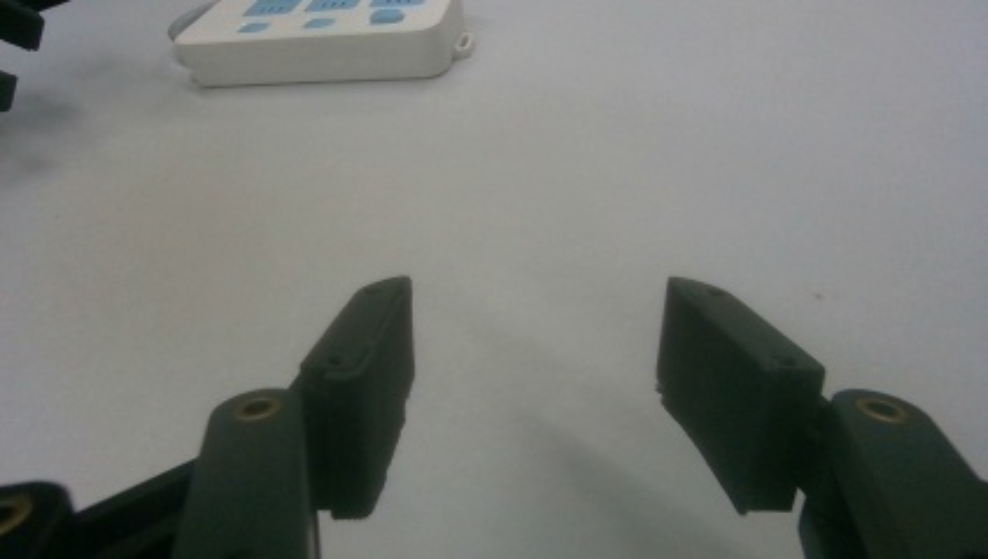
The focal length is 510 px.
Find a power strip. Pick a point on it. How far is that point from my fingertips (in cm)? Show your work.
Where the fingertips would meet: at (533, 308), depth ~ 11.2 cm
Power strip: at (325, 40), depth ~ 27.9 cm
Forward = object depth - fingertip depth = 27.9 - 11.2 = 16.7 cm
Right of the fingertips ~ -10.2 cm
Down from the fingertips ~ -13.9 cm
Total distance = sqrt(forward**2 + right**2 + down**2) = sqrt(16.7**2 + (-10.2)**2 + (-13.9)**2) = 24.0 cm
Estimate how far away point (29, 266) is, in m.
0.220
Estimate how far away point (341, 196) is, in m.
0.227
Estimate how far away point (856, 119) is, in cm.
22.0
